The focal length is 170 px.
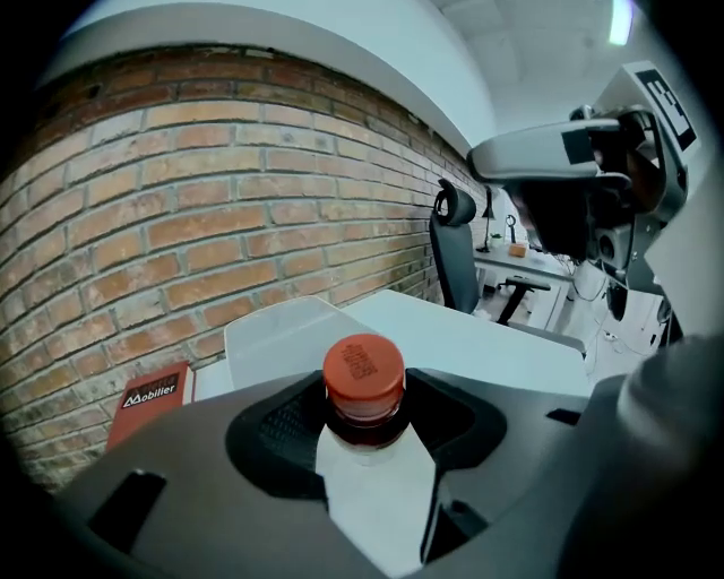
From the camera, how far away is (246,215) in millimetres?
273

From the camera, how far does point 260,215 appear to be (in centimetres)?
29.2

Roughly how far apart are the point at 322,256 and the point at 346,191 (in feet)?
0.603

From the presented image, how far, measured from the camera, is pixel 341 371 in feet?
0.232

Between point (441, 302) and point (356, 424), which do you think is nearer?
point (356, 424)

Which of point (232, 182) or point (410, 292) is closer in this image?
point (232, 182)

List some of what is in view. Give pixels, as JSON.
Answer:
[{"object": "orange-red round cap", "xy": [363, 380]}]

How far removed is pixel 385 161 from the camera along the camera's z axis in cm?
47.0

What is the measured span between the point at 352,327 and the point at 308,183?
32.7 centimetres

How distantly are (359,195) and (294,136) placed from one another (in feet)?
0.728

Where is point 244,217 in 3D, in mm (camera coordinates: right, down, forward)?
(-225, -135, 273)

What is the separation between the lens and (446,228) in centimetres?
52.9

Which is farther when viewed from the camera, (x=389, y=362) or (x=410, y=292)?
(x=410, y=292)

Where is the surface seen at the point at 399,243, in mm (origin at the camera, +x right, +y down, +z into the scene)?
(137, -167, 612)

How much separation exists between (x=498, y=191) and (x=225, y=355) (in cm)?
271.8

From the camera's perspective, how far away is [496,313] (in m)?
1.658

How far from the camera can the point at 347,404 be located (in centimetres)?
6.6

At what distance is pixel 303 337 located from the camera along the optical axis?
0.234 m
